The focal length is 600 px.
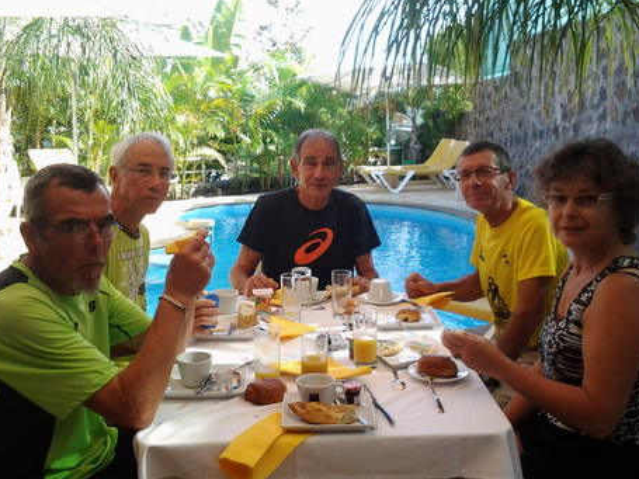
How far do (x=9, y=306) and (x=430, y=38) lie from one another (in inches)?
72.6

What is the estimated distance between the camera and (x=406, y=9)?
2.40m

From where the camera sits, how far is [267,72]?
16791 mm

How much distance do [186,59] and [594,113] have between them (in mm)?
10861

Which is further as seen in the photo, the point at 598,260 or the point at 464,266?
the point at 464,266

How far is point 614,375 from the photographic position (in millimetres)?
1542

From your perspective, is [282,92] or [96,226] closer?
[96,226]

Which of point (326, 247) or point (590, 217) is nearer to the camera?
point (590, 217)

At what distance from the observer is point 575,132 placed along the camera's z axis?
9460mm

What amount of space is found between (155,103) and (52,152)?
188cm

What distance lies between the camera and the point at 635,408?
1681mm

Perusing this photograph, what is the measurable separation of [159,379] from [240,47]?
17.0 m

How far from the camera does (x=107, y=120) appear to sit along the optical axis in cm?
1028

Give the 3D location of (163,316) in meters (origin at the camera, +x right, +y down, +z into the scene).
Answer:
(-0.41, 0.20, 1.60)

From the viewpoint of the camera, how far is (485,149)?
2.81 m

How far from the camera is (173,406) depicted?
5.47ft

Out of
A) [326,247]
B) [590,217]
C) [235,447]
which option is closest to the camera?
[235,447]

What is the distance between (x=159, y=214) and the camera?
1135 centimetres

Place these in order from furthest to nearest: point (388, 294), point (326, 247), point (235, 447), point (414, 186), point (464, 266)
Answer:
point (414, 186) → point (464, 266) → point (326, 247) → point (388, 294) → point (235, 447)

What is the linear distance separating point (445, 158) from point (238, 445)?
14280mm

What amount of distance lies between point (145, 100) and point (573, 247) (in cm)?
904

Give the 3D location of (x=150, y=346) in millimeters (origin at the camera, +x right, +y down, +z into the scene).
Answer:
(-424, 268, 1527)

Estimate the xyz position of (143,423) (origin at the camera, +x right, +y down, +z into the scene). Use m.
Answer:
(-0.43, 0.45, 1.49)
